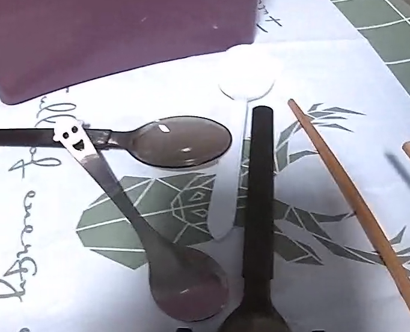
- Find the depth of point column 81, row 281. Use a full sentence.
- Point column 81, row 281 appears at a camera distance of 0.142m.
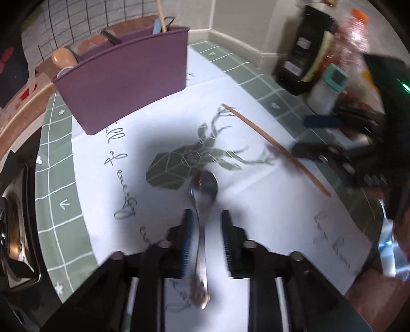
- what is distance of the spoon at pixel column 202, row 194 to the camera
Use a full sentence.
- The spoon at pixel column 202, row 194 has a depth from the camera of 0.151m.
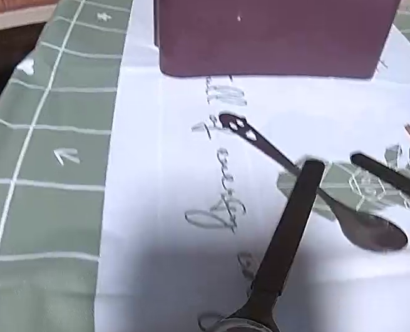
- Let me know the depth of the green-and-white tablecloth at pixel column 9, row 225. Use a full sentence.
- The image puts the green-and-white tablecloth at pixel column 9, row 225 at a depth of 0.164m.
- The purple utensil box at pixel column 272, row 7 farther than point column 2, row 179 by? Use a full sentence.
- The camera's distance to the purple utensil box at pixel column 272, row 7 is greater than its distance to point column 2, row 179 by 0.067m.
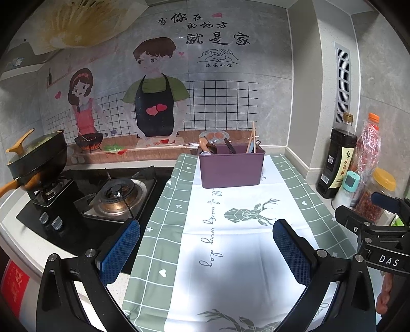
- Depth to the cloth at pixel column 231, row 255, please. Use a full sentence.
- In camera coordinates, the cloth at pixel column 231, row 255 has a depth of 0.273m.
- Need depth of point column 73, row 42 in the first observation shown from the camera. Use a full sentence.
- The camera sees point column 73, row 42 in the first observation shown at a depth of 0.209m.
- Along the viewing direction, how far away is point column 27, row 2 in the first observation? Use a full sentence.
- From where the picture was taken, point column 27, row 2 in the first observation is about 0.179m away.
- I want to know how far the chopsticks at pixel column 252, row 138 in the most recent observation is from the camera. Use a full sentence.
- Measured from the camera, the chopsticks at pixel column 252, row 138 in the most recent observation is 0.496m away.
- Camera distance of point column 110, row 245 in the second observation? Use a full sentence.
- The camera depth at point column 110, row 245 in the second observation is 0.126m.
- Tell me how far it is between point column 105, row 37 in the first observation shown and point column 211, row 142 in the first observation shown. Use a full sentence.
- The estimated distance from point column 211, row 142 in the first observation shown to point column 105, row 37 in the first observation shown is 0.098m.
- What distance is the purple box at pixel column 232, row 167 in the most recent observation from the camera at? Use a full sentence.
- In camera coordinates, the purple box at pixel column 232, row 167 in the most recent observation has a depth of 0.438m.
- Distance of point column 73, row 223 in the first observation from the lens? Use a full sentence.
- The z-distance from the camera to point column 73, row 223 in the first observation is 0.162m.
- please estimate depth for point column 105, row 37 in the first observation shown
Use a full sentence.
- The range from the camera to point column 105, row 37 in the first observation shown is 0.214m.
